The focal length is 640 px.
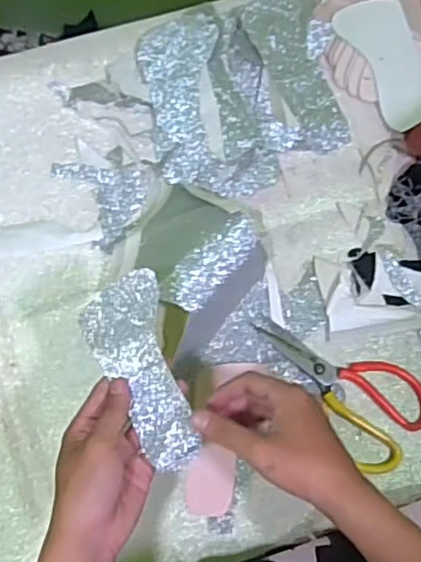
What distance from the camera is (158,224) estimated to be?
2.218 feet

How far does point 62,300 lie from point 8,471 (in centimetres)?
18.7

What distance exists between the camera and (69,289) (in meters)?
0.698

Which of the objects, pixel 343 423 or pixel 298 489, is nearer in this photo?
pixel 298 489

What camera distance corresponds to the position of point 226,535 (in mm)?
644

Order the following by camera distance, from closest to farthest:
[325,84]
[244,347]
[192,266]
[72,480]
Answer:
[72,480], [192,266], [244,347], [325,84]

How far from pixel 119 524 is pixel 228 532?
20.6cm

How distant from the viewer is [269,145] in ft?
2.404

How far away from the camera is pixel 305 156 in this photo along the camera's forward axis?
74.0 cm

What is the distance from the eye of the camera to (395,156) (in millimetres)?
738

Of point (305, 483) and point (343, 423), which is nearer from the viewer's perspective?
point (305, 483)

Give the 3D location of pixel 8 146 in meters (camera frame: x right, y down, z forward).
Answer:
(-0.221, -0.145, 0.736)

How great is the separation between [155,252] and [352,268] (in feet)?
0.721

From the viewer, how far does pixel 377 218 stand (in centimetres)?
73.1

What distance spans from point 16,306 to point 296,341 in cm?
30.2

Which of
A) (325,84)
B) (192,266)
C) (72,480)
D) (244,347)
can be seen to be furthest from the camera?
(325,84)

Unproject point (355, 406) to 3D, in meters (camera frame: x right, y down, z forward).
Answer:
(0.158, 0.137, 0.687)

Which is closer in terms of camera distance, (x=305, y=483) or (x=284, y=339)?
(x=305, y=483)

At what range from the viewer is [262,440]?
47.8cm

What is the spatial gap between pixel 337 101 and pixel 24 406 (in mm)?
486

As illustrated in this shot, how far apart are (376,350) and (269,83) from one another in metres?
0.319

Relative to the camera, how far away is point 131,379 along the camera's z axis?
523 mm

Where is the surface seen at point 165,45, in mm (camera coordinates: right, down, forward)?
(-49, -255, 742)
